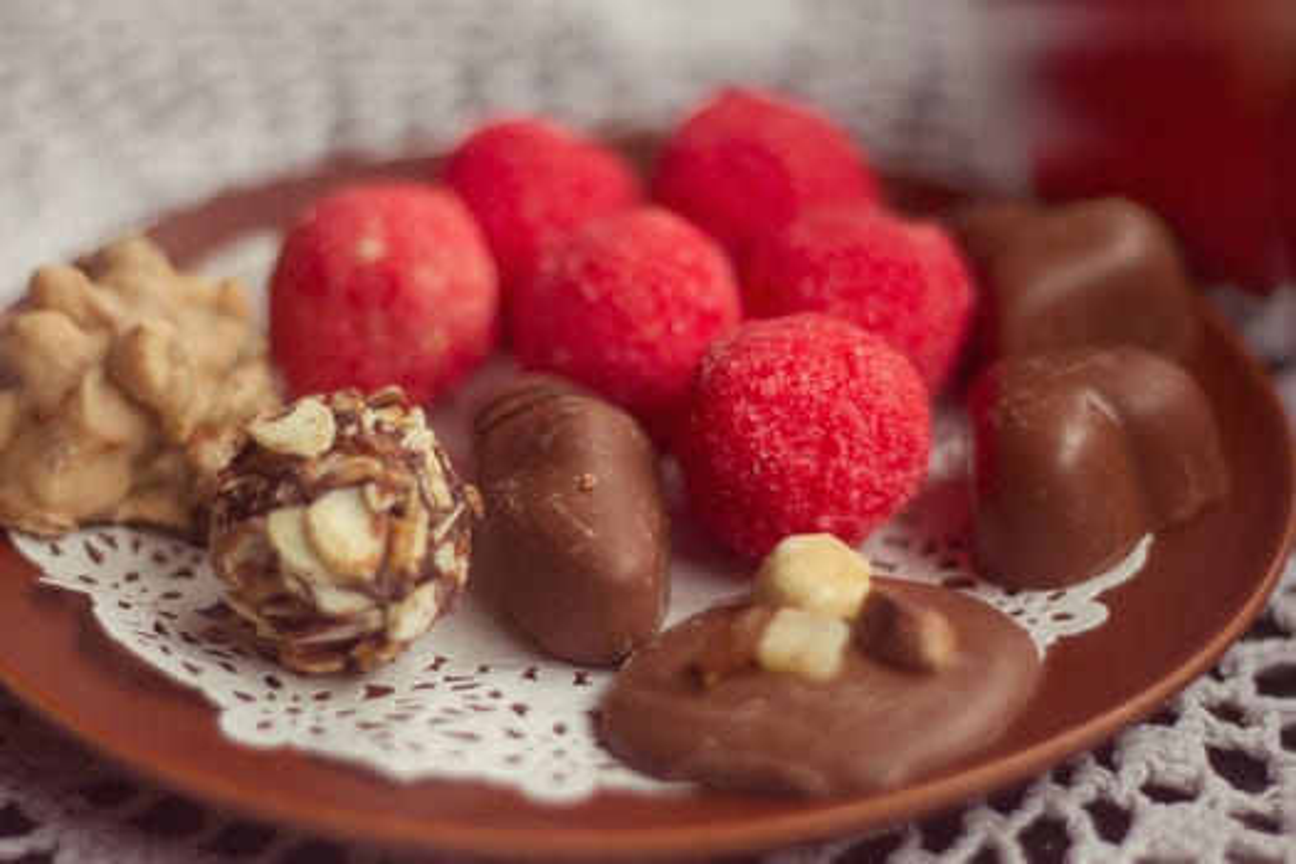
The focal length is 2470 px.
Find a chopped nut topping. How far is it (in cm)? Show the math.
Location: (813, 576)
Endpoints: (756, 571), (867, 581)
Apparent span = √((867 − 756)² + (581 − 571)²) = 111 px
Physical span ≈ 1.1 cm
Depth = focal length × physical span ÷ apparent span = 2470 × 1.1 ÷ 111 = 24.5 cm
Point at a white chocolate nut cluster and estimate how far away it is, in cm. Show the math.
Location: (341, 529)
Endpoints: (317, 670), (369, 396)
Apparent span = √((369 − 317)² + (670 − 396)²) = 279 px
Physical span ≈ 2.7 cm
Depth = focal length × physical span ÷ apparent span = 2470 × 2.7 ÷ 279 = 23.9 cm
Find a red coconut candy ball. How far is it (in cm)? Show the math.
Location: (801, 433)
Endpoints: (680, 467), (926, 393)
Apparent span = √((926 − 680)² + (467 − 393)²) = 257 px
Physical span ≈ 2.7 cm
Depth = focal length × physical span ÷ apparent span = 2470 × 2.7 ÷ 257 = 25.9 cm
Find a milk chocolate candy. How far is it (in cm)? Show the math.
Location: (818, 714)
Endpoints: (601, 724), (1035, 685)
Apparent span = √((1035 − 601)² + (724 − 685)²) = 436 px
Physical span ≈ 4.0 cm
Depth = focal length × physical span ÷ apparent span = 2470 × 4.0 ÷ 436 = 22.7 cm
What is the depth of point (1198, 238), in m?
0.322
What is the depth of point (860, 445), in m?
0.257
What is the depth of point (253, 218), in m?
0.322
